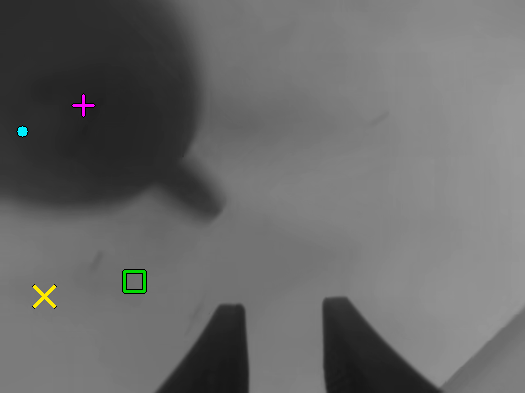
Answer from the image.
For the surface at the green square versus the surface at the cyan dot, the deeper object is the surface at the green square.
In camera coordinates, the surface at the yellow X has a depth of 23 cm.
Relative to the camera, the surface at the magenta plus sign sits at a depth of 20 cm.
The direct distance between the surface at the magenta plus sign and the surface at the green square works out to 9 cm.
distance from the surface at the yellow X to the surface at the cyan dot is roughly 8 cm
